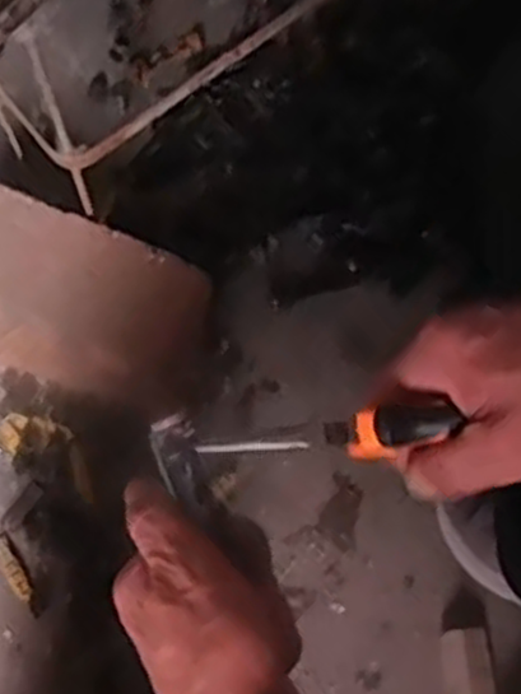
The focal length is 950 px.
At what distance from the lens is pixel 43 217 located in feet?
2.647

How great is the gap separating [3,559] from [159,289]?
262 millimetres

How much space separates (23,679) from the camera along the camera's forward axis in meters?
0.751

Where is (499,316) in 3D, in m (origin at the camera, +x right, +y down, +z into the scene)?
(0.086, -0.010, 0.350)

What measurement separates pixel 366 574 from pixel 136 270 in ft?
1.029

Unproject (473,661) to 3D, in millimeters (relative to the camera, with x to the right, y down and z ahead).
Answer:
(165, 244, 720)

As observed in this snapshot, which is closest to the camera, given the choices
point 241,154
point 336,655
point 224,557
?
point 224,557

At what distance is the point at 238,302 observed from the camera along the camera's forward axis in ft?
2.822

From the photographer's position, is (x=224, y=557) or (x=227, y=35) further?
(x=227, y=35)

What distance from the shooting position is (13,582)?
0.771 meters

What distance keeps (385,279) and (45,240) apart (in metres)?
0.288

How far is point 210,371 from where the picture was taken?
0.837 m

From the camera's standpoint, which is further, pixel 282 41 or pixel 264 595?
pixel 282 41

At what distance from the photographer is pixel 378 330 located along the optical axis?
2.746 ft

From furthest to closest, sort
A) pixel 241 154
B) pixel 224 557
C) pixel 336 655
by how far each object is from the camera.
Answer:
pixel 241 154 → pixel 336 655 → pixel 224 557

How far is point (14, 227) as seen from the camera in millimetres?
800

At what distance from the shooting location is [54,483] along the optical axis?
2.659 ft

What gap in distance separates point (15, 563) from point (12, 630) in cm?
5.6

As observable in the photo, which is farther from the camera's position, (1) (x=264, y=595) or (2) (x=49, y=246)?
(2) (x=49, y=246)

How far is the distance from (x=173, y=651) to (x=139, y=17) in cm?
77.9

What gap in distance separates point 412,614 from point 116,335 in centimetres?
33.2

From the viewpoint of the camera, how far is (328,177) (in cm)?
88.5

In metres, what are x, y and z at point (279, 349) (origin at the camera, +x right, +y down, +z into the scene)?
(0.017, 0.004, 0.850)
